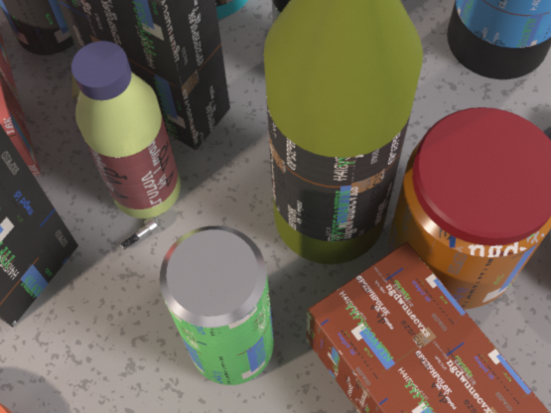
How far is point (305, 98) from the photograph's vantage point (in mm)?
369

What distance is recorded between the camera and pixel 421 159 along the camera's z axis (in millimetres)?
439

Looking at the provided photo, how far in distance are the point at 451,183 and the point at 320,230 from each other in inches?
3.64

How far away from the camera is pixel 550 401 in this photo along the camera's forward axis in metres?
0.500

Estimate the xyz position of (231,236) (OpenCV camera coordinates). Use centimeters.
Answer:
(-2.2, 1.5, 40.5)

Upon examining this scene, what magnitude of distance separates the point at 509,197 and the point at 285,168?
0.120 metres

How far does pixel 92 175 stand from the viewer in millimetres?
572

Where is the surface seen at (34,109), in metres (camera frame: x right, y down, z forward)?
(-0.179, -0.072, 0.597)

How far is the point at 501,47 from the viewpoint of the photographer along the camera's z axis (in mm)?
562

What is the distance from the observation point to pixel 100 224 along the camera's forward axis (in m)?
0.556

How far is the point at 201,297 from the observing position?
15.42 inches

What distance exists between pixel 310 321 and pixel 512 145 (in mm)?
150

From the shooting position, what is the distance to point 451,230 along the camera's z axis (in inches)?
16.91

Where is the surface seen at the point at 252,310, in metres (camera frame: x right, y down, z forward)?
(-0.011, 0.050, 0.394)

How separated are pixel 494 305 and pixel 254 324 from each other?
18.8 cm

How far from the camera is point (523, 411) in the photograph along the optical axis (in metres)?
0.434
